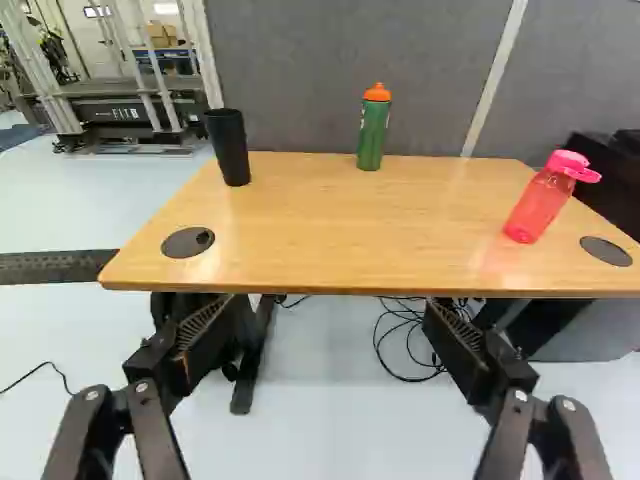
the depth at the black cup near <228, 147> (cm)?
The camera is 53.7 centimeters from the black cup near <228, 147>.
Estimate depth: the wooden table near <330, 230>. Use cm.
Roughly 48.7 centimeters from the viewpoint.
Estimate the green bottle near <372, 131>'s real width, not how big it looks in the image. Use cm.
I'd estimate 7.0 centimeters.
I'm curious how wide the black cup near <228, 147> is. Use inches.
About 3.0 inches, judging by the image.
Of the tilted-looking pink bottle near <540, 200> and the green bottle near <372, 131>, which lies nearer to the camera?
The closer one is the tilted-looking pink bottle.
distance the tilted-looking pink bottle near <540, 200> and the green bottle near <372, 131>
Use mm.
Close to 414 millimeters.
